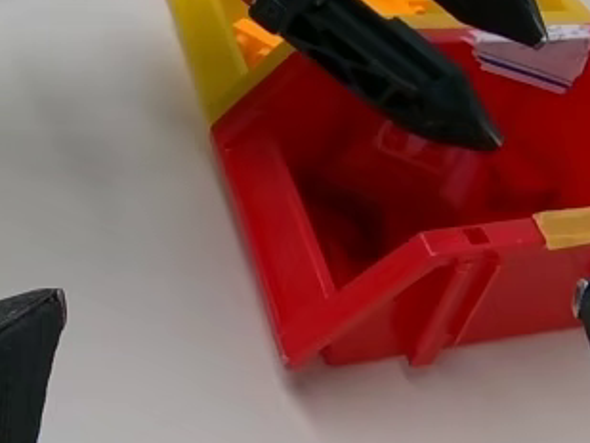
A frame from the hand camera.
(1) How far is the spot at pixel (428, 426) from me, looking through this camera? Answer in a sentence.
Solution: The camera is separated from the spot at pixel (428, 426) by 0.275 m.
(2) The spot at pixel (287, 260) or the spot at pixel (218, 63): which one is farther away from the camera? Answer in a sentence.
Solution: Of the two, the spot at pixel (287, 260) and the spot at pixel (218, 63), the farther is the spot at pixel (218, 63).
(3) Please report the distance between the lens and the spot at pixel (254, 413). Answer in a sentence.
Solution: The spot at pixel (254, 413) appears at a camera distance of 0.266 m.
(4) What's the z-distance of the spot at pixel (222, 193) from the camera? Answer in a sentence.
Solution: From the viewpoint of this photo, the spot at pixel (222, 193) is 0.333 m away.
